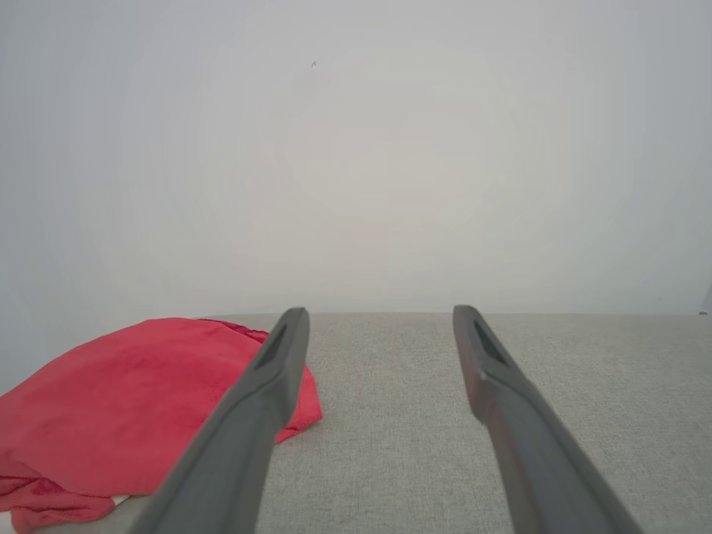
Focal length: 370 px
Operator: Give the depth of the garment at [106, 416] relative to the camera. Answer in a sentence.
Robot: The distance between the lens and the garment at [106, 416] is 29.4 cm.
